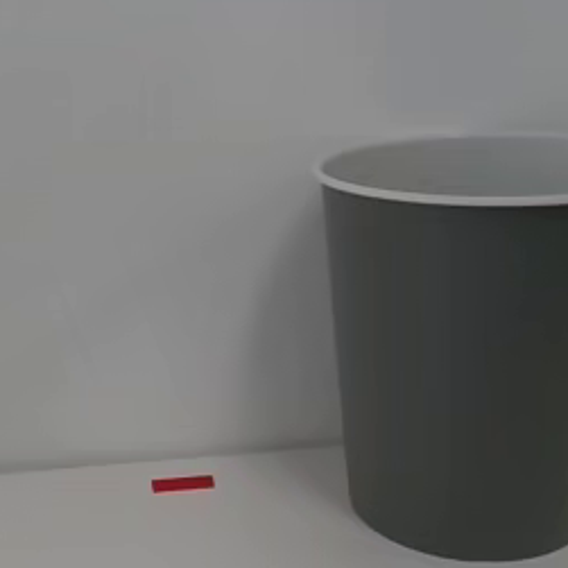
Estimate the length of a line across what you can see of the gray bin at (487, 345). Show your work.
True span ≈ 28.2 cm
Opposite edges: (504, 134), (504, 560)
Apparent span = 560 - 134 = 426 px
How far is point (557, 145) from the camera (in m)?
0.579
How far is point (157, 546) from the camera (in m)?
0.572
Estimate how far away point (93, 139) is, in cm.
58.6
